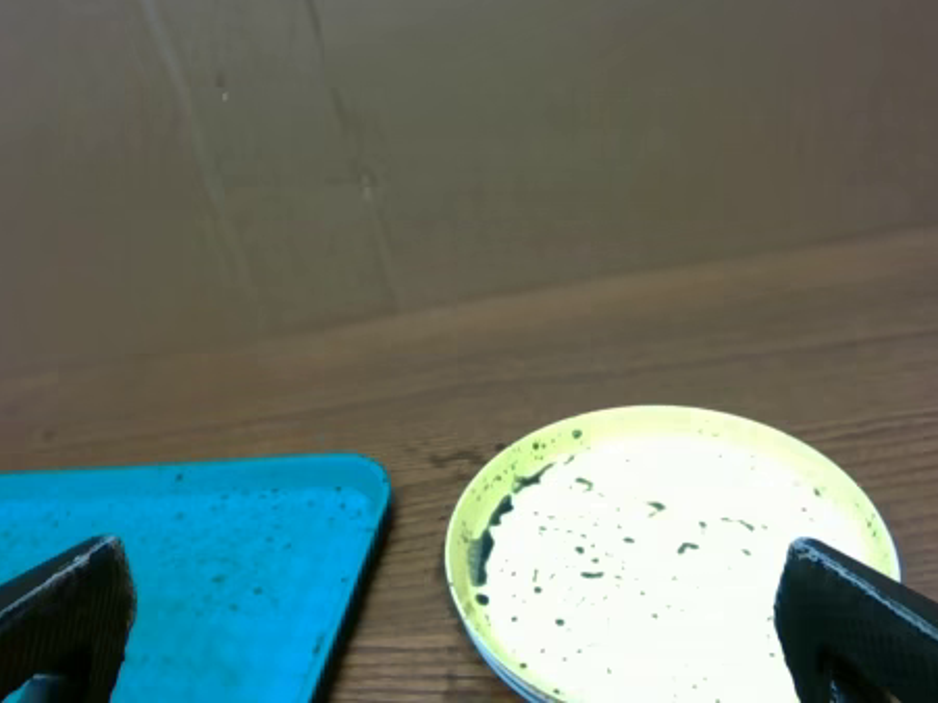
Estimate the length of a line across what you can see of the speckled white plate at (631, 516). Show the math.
True span ≈ 18.7 cm
Edges: (446, 551), (895, 556)
Apparent span = √((895 - 446)² + (556 - 551)²) = 449 px
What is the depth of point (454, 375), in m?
0.517
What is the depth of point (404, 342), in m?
0.592
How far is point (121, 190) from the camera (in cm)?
62.4
